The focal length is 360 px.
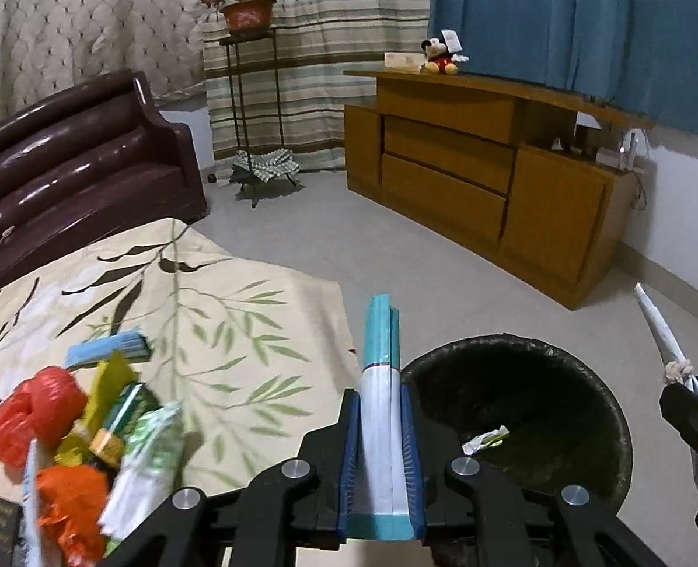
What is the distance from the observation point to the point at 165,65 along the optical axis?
1760 millimetres

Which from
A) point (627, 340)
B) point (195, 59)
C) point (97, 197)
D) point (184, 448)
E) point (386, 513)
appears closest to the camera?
point (386, 513)

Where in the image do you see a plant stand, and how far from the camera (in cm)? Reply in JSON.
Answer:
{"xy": [249, 37], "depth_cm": 151.3}

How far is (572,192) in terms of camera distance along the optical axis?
0.907 metres

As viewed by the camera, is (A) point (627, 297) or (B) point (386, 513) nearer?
(B) point (386, 513)

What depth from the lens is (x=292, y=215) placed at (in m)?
1.783

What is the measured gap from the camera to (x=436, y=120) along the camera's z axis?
1.223 metres

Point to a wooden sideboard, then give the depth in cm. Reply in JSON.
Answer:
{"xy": [489, 175], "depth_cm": 115.9}

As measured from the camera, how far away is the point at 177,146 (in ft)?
5.172

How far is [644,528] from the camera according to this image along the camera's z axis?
0.453 m

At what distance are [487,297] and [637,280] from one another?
2.593 feet

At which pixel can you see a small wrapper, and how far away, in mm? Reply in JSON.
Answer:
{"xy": [484, 437], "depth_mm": 392}

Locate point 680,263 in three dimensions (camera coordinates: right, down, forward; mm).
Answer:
(1387, -122, 1024)

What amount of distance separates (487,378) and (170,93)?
242.9 cm

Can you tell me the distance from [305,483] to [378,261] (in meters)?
1.335

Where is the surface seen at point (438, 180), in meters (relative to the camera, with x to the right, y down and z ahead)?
(0.355, -0.422, 1.380)

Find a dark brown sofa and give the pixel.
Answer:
(46, 175)

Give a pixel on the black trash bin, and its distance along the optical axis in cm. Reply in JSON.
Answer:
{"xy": [526, 415], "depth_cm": 36.9}

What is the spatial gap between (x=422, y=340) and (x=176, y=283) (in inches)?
33.52

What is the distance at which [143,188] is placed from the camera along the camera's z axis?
4.921 feet

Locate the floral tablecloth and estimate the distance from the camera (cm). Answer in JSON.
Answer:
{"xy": [234, 326], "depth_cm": 23.5}

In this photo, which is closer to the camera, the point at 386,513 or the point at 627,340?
the point at 386,513

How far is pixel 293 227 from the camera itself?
1.672 m
